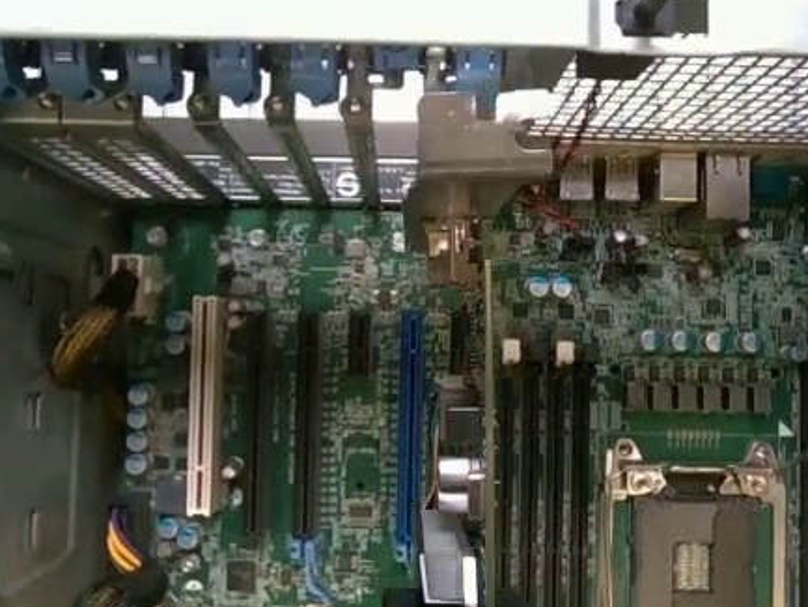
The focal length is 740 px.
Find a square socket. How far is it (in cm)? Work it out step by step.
Pixel: (693, 553)
Edge pixels: (627, 554), (783, 556)
Size in the image = √((783 - 627)² + (556 - 554)²) = 156 px
Physical size ≈ 6.5 cm
Distance from the camera = focal length · physical size / size in the image = 740 · 6.5 / 156 = 30.8 cm
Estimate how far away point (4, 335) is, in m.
0.221
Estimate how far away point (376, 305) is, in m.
0.301
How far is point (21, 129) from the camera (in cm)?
19.8
